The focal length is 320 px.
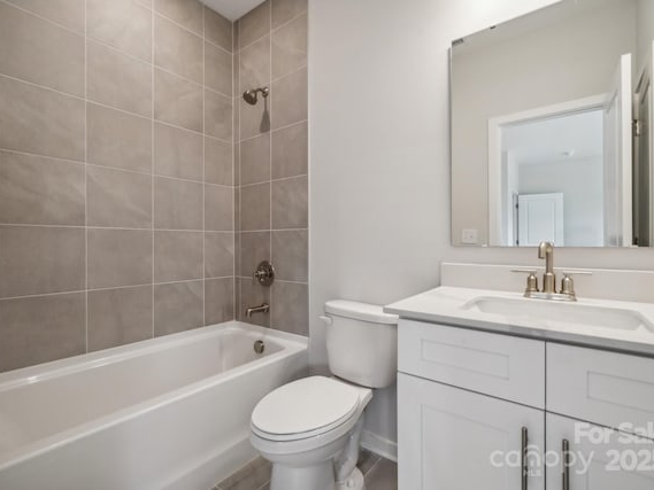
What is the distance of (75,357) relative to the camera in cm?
151

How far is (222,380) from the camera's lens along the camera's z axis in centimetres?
140

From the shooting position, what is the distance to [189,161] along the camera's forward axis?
6.45 ft

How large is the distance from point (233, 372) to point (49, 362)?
2.72 feet

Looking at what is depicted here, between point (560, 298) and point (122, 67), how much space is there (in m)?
2.23

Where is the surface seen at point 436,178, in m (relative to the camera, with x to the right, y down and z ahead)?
(0.49, -0.30, 1.44)

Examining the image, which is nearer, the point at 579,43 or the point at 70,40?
the point at 579,43

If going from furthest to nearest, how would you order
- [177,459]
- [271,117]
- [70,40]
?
[271,117] → [70,40] → [177,459]

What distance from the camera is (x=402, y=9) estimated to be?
59.3 inches

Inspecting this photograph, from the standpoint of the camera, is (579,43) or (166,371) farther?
(166,371)

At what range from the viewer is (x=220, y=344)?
207cm

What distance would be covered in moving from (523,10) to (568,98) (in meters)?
0.40

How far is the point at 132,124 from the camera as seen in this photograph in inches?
67.2

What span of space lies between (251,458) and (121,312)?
987mm

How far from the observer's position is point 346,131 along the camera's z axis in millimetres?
1706

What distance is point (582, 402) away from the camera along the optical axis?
721 mm

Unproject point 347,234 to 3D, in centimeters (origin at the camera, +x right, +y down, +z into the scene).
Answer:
(11, -6, 171)

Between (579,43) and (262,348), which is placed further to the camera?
(262,348)

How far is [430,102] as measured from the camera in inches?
56.6

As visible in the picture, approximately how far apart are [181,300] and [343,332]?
3.47ft

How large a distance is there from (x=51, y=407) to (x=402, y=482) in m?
1.48

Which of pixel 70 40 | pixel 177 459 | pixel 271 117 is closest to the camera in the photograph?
pixel 177 459

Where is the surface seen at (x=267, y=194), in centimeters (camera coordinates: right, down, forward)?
(-38, -32, 203)
